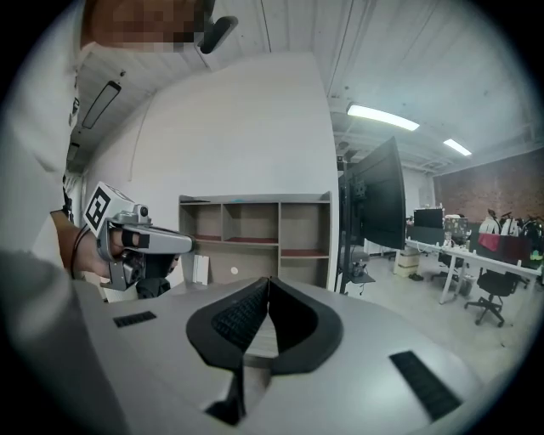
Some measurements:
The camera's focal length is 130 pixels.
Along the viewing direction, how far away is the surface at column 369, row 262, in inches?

roughly 109.4 inches

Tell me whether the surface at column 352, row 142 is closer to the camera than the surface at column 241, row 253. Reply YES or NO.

NO

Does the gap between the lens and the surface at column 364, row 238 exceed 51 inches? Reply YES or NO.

NO

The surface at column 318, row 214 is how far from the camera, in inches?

roughly 29.1 inches

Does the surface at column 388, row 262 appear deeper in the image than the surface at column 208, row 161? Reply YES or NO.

YES

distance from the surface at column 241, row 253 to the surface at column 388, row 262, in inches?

roughly 146.2 inches

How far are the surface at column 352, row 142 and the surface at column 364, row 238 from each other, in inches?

roughly 95.2 inches

